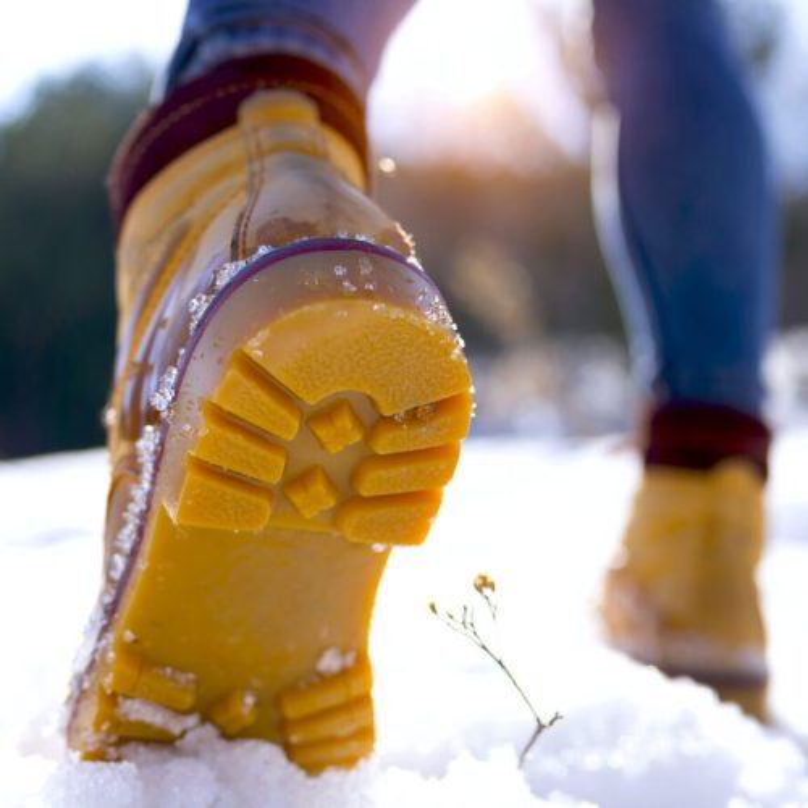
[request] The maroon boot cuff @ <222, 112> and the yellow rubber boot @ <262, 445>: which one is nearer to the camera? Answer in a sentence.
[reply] Of the maroon boot cuff @ <222, 112> and the yellow rubber boot @ <262, 445>, the lower depth value goes to the yellow rubber boot.
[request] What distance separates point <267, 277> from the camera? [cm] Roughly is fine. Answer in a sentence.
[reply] Point <267, 277> has a depth from the camera of 46cm.
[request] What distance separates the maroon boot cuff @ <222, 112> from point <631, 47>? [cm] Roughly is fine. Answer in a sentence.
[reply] The maroon boot cuff @ <222, 112> and point <631, 47> are 27cm apart.
